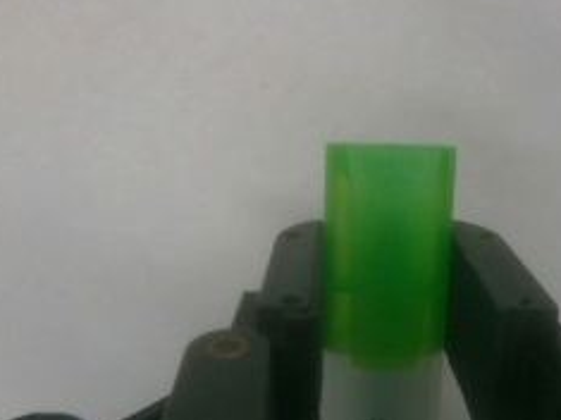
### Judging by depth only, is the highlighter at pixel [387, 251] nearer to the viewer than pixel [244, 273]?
yes

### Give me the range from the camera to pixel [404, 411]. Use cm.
9 cm

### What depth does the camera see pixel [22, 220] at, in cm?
17 cm

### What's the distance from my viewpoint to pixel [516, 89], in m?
0.15 m

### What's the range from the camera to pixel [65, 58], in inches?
7 in

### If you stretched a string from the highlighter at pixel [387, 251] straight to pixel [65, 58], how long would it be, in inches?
5 in

